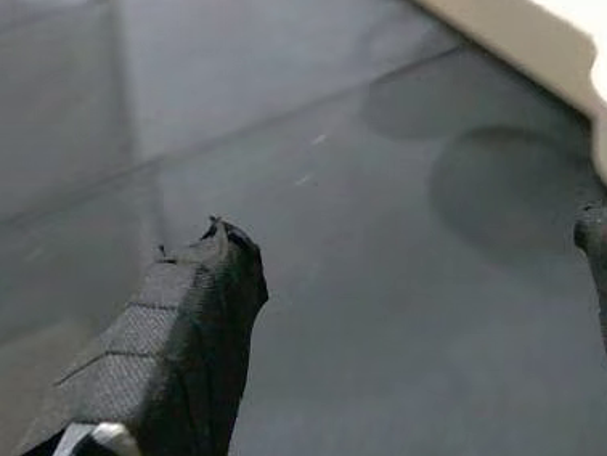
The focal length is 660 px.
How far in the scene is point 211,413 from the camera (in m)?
0.081

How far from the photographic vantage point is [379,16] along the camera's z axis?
28.1 centimetres

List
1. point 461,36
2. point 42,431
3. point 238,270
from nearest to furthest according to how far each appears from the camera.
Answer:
point 42,431 < point 238,270 < point 461,36

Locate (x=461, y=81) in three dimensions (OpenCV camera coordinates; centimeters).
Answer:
(5.9, -5.5, 23.8)

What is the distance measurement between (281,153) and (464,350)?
0.104 m

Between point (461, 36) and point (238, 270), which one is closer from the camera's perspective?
point (238, 270)

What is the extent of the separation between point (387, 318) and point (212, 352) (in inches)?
4.03

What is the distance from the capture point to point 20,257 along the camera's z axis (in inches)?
9.15

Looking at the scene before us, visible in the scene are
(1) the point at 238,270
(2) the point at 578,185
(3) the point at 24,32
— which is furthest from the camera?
(3) the point at 24,32

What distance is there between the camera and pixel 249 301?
3.89 inches

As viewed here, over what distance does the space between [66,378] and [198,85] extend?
0.724 ft

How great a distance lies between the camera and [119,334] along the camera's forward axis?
0.074 metres

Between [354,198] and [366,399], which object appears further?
[354,198]

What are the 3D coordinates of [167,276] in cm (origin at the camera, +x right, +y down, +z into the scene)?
(-1.6, 0.6, 8.3)

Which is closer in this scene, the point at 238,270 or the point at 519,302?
the point at 238,270

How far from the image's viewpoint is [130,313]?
77 millimetres

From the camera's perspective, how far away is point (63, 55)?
1.063 feet

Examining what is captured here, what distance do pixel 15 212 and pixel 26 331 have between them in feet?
0.196

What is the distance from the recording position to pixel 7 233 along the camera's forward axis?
0.243 m

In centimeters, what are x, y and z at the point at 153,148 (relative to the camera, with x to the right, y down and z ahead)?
(-5.7, -3.0, 25.6)

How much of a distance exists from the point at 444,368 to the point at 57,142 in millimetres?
188

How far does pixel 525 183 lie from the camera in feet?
0.640

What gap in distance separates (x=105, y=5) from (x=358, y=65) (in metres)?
0.164
